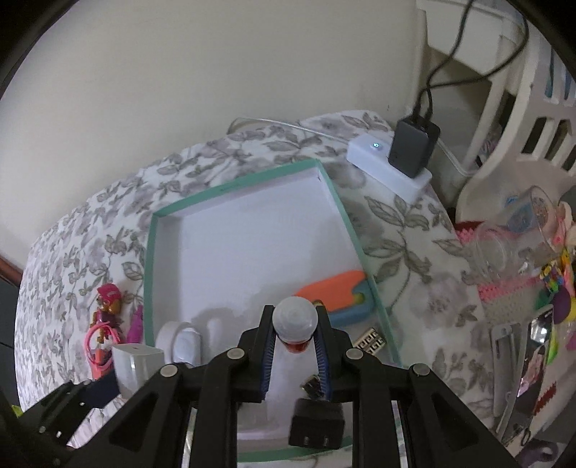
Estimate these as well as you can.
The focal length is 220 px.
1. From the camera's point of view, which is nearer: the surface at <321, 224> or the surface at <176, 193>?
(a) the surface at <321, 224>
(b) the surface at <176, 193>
a
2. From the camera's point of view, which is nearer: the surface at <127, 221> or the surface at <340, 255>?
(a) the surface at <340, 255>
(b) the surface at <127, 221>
a
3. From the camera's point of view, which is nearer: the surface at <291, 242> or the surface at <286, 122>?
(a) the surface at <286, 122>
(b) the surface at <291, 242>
b
